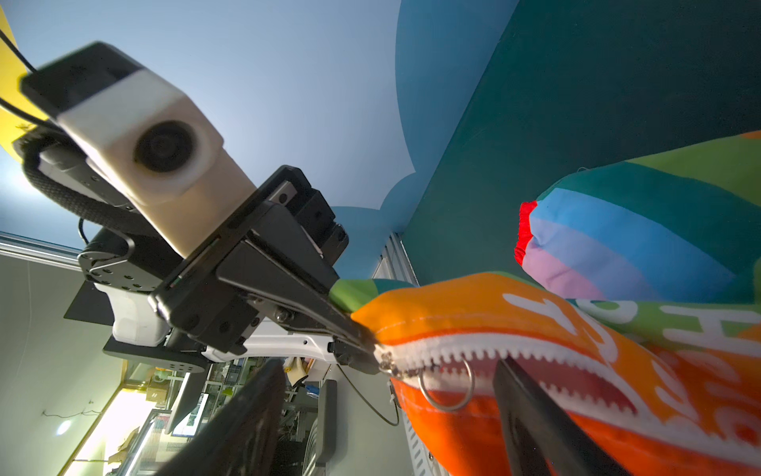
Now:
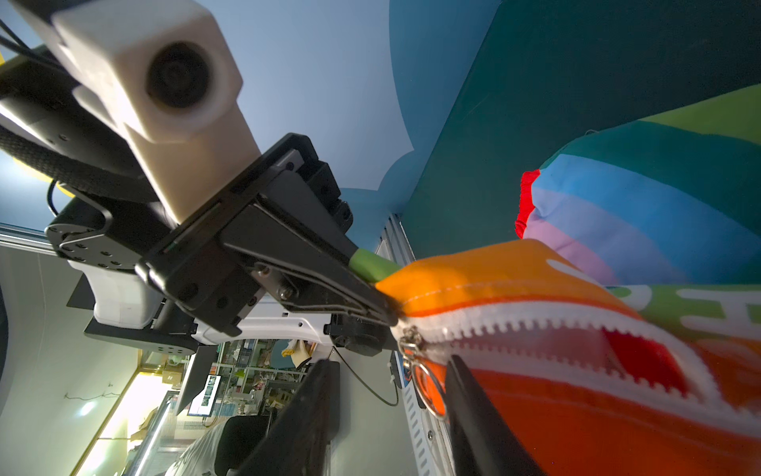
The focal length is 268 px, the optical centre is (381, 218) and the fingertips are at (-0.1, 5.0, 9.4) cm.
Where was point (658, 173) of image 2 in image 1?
[643, 209]
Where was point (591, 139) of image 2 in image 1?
[583, 175]
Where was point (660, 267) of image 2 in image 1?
[645, 293]
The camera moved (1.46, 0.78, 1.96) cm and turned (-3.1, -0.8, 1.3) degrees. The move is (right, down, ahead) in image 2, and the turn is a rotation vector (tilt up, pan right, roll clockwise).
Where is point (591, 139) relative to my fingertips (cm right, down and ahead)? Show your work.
In image 1: (583, 175)
Lens distortion: small, but non-square pixels can throw off triangulation
Depth ≈ 24.3 cm
Right of the camera ≈ 19.1 cm
Down from the camera ≈ -6.7 cm
From the fingertips = (right, down, depth) - fingertips = (19.1, -6.7, 24.3) - (-0.1, 5.0, 9.4) = (19.2, -11.7, 14.9) cm
Would closing now pinch that exact spot? no
